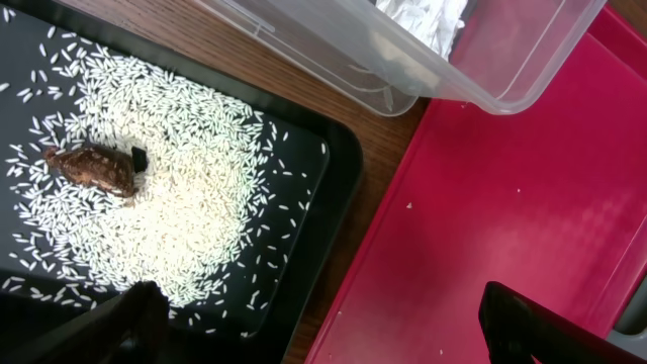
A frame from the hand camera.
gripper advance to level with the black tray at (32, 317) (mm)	77
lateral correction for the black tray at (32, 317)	left
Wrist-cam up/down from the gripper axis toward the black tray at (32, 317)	down
